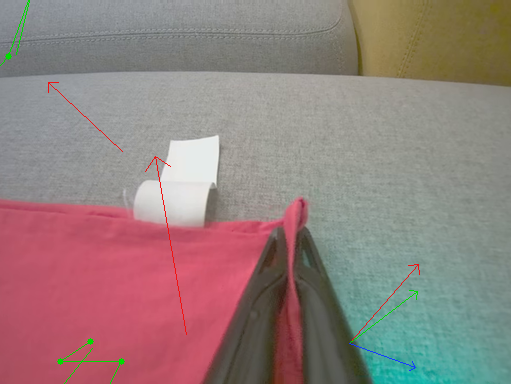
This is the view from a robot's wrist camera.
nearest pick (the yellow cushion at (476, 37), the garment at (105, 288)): The garment
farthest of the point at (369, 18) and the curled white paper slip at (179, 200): The point at (369, 18)
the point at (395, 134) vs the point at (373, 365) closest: The point at (373, 365)
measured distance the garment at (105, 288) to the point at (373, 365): 0.092 m
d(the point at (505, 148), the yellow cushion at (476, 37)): 0.182 m
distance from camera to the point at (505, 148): 0.132 m
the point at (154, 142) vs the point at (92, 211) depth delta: 0.030 m
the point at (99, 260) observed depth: 0.100 m
